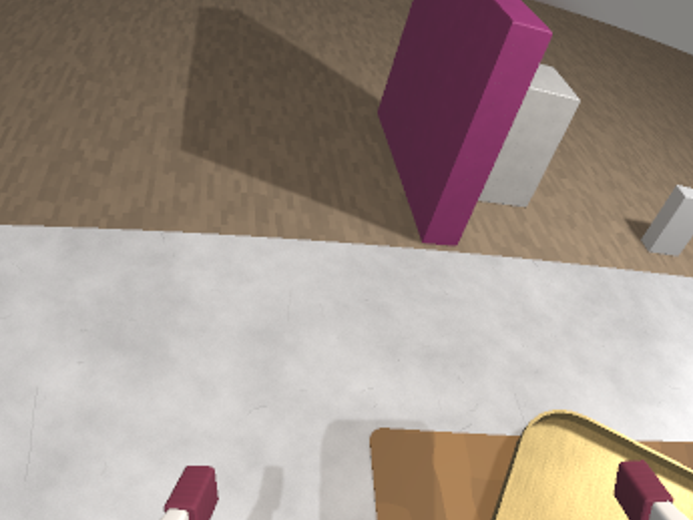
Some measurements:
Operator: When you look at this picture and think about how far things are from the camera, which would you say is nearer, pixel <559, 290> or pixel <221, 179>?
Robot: pixel <559, 290>
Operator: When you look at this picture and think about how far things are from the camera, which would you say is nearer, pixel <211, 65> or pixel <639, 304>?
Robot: pixel <639, 304>
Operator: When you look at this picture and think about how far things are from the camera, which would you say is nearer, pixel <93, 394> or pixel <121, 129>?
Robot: pixel <93, 394>
